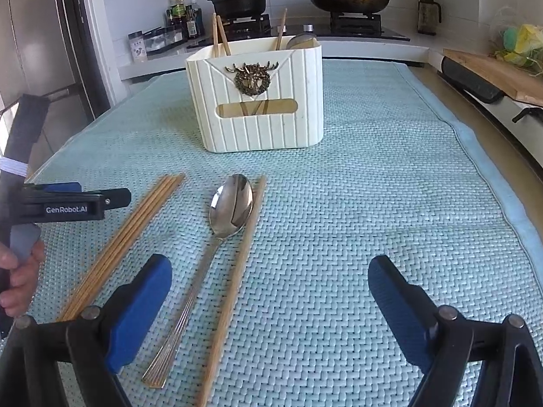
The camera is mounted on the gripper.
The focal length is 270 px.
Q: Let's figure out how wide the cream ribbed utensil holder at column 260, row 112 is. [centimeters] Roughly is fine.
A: ~15 centimeters.
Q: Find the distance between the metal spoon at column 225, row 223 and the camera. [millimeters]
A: ~229 millimeters.
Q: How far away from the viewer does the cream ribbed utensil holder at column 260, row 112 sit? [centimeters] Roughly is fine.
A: ~31 centimeters.
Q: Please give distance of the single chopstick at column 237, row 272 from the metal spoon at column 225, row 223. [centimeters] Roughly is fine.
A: ~5 centimeters.
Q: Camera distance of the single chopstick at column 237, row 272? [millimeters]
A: ~196 millimeters.
